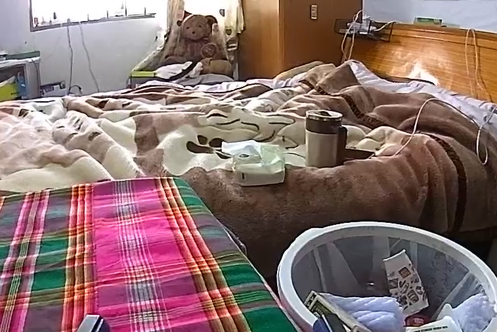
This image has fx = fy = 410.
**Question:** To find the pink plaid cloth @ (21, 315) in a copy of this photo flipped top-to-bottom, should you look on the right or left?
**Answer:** Left

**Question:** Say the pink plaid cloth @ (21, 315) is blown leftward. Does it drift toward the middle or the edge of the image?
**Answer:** The edge

